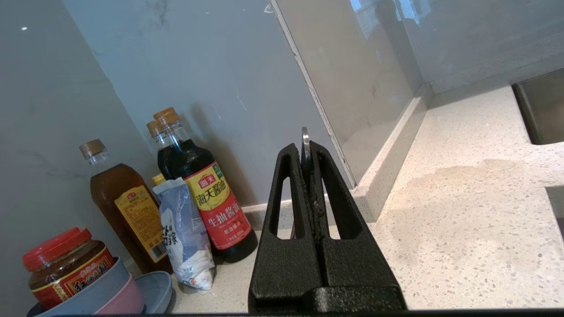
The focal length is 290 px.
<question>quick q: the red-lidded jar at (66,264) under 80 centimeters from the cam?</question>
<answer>Yes</answer>
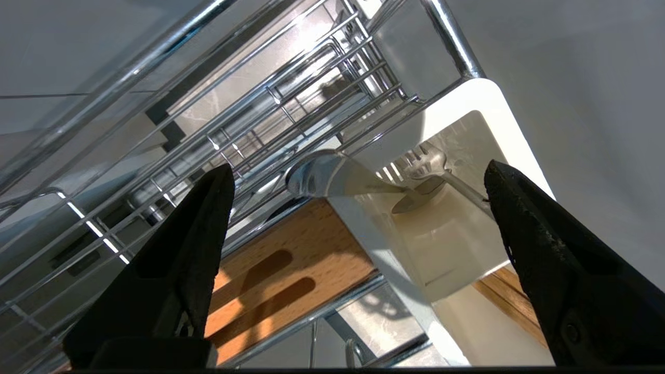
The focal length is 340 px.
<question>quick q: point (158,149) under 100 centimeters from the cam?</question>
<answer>Yes</answer>
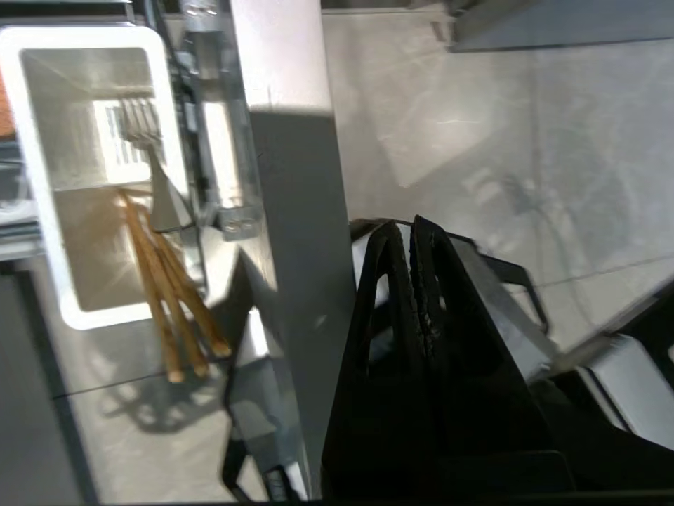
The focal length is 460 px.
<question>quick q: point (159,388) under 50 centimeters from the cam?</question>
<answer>No</answer>
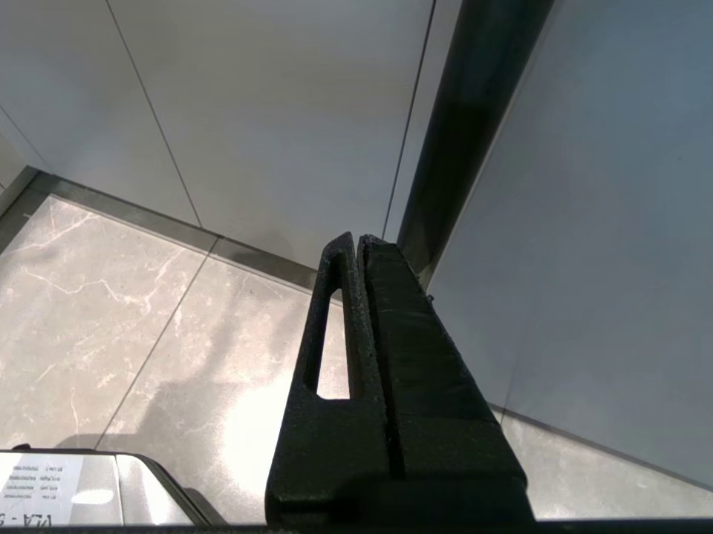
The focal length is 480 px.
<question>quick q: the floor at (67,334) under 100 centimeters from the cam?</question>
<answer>Yes</answer>
